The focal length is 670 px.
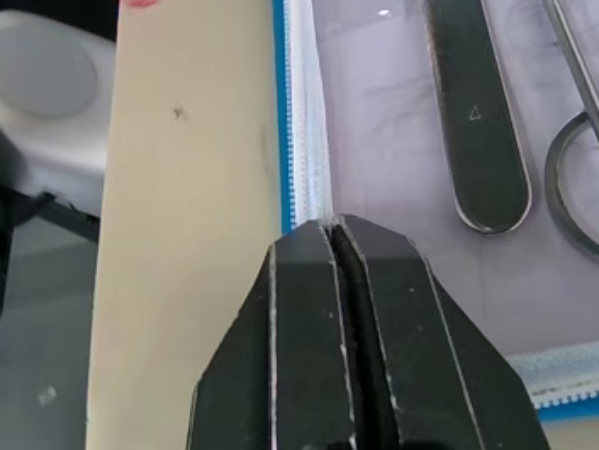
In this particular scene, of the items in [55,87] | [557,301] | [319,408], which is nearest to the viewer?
[319,408]

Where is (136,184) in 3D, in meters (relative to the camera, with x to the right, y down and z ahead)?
(-0.032, -0.008, 0.130)

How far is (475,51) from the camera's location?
119 millimetres

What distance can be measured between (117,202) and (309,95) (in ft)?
0.144

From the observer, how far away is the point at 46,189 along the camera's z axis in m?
0.308

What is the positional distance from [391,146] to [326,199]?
1.9 cm

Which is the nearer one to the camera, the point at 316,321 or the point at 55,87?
the point at 316,321

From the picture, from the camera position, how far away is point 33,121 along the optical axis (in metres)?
0.294

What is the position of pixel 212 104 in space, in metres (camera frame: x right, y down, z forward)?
(-0.017, -0.024, 0.133)

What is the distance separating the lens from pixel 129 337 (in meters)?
0.116

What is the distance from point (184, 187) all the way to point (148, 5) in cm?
5.1

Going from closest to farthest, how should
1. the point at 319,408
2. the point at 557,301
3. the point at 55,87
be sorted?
1. the point at 319,408
2. the point at 557,301
3. the point at 55,87

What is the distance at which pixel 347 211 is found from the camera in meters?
0.114

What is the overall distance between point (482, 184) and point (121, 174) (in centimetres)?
6.9

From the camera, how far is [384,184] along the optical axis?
0.115 metres

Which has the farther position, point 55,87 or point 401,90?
point 55,87

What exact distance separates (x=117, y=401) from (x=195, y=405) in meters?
0.054

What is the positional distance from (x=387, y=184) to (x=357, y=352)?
0.167 ft

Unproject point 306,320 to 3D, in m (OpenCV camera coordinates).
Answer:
(0.001, 0.010, 0.069)

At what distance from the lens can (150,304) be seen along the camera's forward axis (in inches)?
4.65

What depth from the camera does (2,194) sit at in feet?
0.995

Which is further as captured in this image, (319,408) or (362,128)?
(362,128)

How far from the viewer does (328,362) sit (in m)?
0.065
